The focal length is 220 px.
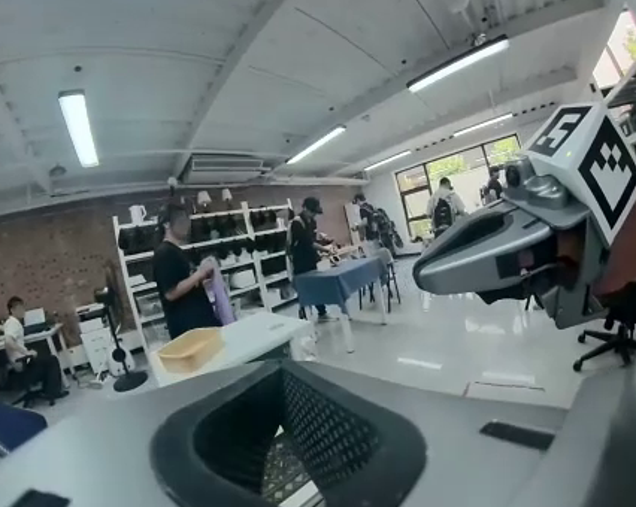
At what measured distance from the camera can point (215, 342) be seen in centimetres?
50.4

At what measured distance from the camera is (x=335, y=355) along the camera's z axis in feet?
7.02

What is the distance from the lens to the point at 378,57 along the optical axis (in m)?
2.03

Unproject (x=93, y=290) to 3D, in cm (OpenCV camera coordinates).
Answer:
(-317.7, 55.1, 226.0)

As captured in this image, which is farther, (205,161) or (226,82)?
(205,161)

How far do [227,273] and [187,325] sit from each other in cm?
232.4

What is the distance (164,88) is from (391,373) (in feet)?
10.76

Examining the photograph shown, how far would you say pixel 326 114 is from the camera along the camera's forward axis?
3.08 meters

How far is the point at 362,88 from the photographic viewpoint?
260.4 centimetres

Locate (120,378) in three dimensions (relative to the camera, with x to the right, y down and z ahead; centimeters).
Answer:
(-224.0, 150.4, 182.2)

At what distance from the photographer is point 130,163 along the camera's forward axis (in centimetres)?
249.6

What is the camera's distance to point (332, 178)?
17.816 feet

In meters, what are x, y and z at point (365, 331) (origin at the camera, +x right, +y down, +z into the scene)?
(0.548, 0.888, 2.525)

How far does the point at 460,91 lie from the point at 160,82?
412.2 centimetres

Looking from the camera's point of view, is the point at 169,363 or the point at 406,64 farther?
the point at 406,64

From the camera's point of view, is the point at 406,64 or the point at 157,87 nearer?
the point at 157,87

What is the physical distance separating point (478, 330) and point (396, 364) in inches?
36.82

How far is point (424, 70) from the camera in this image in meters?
2.21

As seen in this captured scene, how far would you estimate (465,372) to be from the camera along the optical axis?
1.48m

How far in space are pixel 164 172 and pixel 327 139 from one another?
2777 mm

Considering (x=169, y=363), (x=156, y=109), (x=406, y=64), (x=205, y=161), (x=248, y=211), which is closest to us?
(x=169, y=363)

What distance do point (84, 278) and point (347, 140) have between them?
16.780 feet

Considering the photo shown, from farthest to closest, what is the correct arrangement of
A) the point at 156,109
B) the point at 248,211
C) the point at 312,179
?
the point at 312,179, the point at 248,211, the point at 156,109
